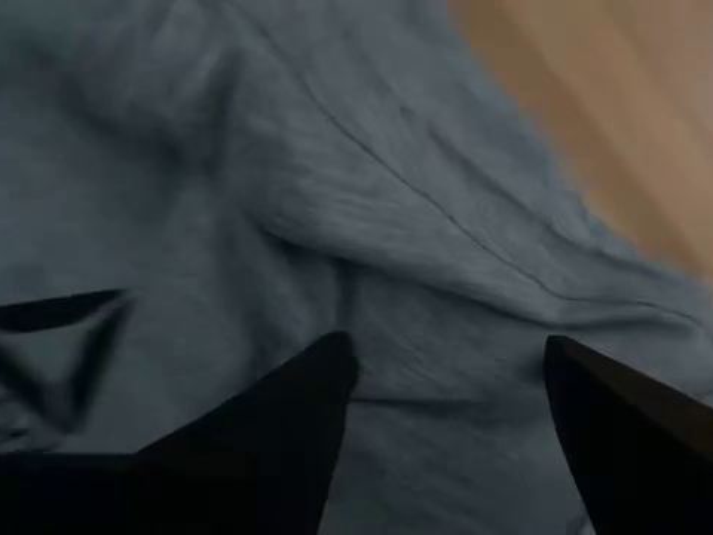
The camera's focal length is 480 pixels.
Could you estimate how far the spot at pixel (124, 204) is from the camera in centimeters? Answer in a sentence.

The range from the camera to the spot at pixel (124, 204) is 11.0 centimetres.

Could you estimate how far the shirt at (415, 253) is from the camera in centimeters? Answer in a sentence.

The range from the camera to the shirt at (415, 253) is 11.2 centimetres.

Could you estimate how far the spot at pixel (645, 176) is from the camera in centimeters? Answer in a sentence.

The range from the camera to the spot at pixel (645, 176) is 12.3 centimetres.

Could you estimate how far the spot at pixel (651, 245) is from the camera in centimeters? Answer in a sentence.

The range from the camera to the spot at pixel (651, 245) is 12.3 centimetres.

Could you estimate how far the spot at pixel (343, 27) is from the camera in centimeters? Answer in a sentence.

The range from the camera to the spot at pixel (343, 27) is 11.2 centimetres.

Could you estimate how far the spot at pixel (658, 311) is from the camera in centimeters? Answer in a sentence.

The range from the camera to the spot at pixel (658, 311) is 12.2 centimetres.

